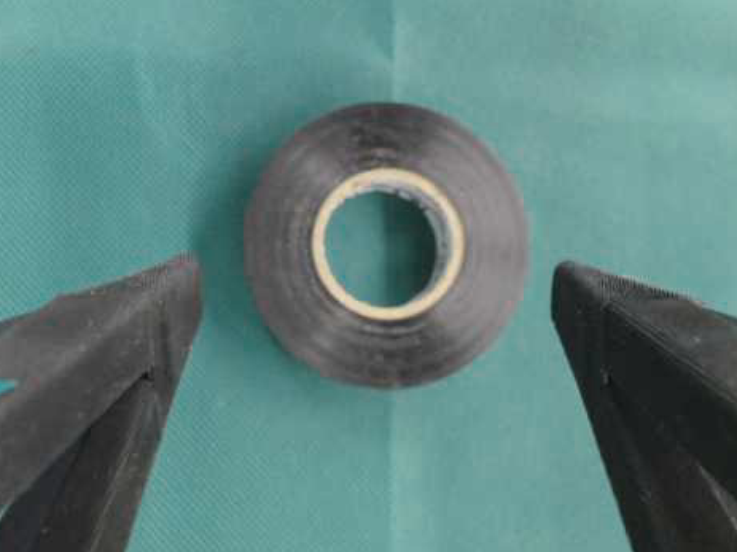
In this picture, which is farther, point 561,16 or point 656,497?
point 561,16

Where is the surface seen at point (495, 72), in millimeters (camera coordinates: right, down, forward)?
(35, -55, 274)

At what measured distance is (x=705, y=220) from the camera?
0.278m

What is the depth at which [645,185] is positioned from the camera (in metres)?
0.277

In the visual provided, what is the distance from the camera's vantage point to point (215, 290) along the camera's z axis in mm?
259

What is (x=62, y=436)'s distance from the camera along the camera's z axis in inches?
4.57

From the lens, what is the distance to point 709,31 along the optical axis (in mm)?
282

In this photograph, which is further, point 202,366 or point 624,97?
point 624,97

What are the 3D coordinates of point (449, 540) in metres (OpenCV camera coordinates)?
(0.021, 0.068, 0.262)

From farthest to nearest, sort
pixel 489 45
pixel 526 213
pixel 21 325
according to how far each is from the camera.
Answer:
pixel 489 45, pixel 526 213, pixel 21 325

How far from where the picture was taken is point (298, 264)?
24.6cm

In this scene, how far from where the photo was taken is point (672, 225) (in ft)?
0.908

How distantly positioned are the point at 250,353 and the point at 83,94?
80 mm

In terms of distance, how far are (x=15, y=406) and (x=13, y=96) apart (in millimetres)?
172

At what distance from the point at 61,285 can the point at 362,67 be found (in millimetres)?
97

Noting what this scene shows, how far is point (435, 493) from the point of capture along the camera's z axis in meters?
0.263

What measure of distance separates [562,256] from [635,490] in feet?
0.470

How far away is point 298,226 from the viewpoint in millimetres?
246

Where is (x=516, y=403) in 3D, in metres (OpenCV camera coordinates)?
(0.039, 0.033, 0.267)

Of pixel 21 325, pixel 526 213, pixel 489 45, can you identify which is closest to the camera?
pixel 21 325

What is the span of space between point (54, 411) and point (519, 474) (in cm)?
17.5

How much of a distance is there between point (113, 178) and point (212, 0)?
5.4 centimetres
